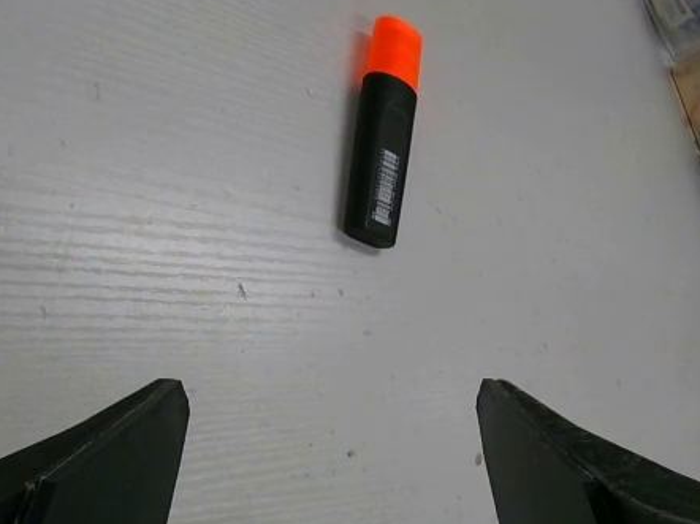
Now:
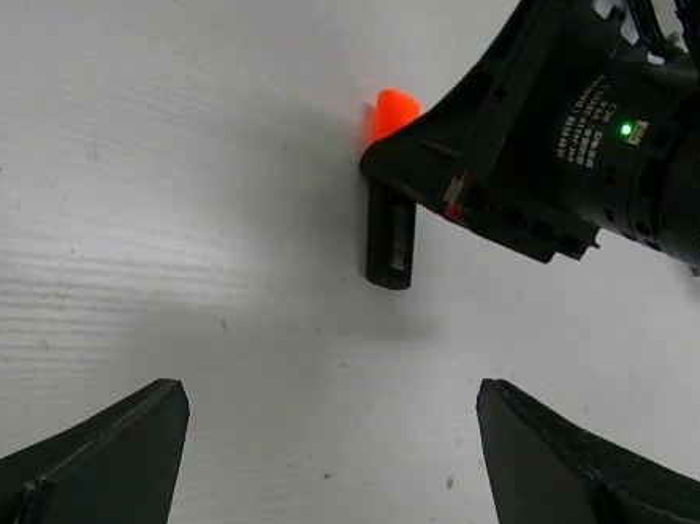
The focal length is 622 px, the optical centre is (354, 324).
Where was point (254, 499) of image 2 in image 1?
[273, 479]
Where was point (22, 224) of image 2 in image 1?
[16, 174]
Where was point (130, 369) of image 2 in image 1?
[138, 338]
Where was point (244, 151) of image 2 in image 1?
[263, 94]
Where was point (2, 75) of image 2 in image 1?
out of view
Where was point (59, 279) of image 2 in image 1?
[58, 237]
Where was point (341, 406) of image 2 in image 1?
[365, 377]
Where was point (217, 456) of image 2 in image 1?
[234, 433]
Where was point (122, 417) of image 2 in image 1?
on the gripper
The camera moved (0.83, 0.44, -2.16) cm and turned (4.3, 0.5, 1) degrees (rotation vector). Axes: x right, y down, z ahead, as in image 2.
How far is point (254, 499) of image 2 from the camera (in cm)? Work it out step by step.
Same point in image 1: (273, 479)
Lens distortion: small
Without the rotation = (273, 479) rotated by (-4.3, -0.5, -1) degrees = (269, 531)
Disparity in y = 531 − 499 = 32 px
Pixels from centre = 531 − 324 = 207 px
Depth = (focal length × move down − pixels from centre × move ahead) / disparity = (622 × 0.44 − 207 × (-2.16)) / 32 = (273.68 − (-447.12)) / 32 = 720.8 / 32 = 22.5 cm
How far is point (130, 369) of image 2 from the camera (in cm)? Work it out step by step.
Same point in image 1: (138, 338)
Lens distortion: small
Without the rotation = (138, 338) rotated by (-4.3, -0.5, -1) degrees = (132, 389)
Disparity in y = 389 − 369 = 20 px
Pixels from centre = 389 − 324 = 65 px
Depth = (focal length × move down − pixels from centre × move ahead) / disparity = (622 × 0.44 − 65 × (-2.16)) / 20 = (273.68 − (-140.4)) / 20 = 414.08 / 20 = 20.7 cm
